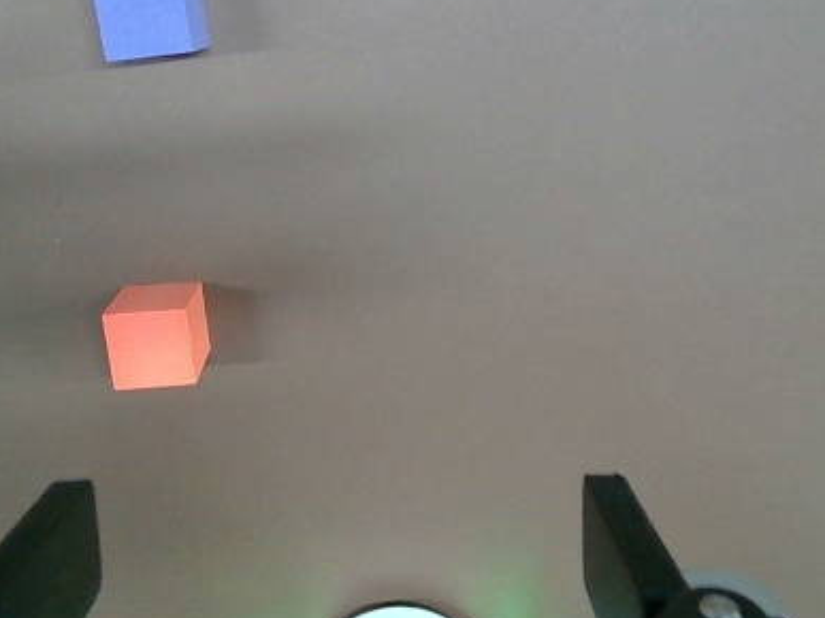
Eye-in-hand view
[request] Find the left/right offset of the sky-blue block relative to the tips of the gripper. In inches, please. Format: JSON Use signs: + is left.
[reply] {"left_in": 5.8}
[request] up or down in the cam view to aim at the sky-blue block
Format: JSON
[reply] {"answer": "up"}
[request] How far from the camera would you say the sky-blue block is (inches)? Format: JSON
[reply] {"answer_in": 21.3}
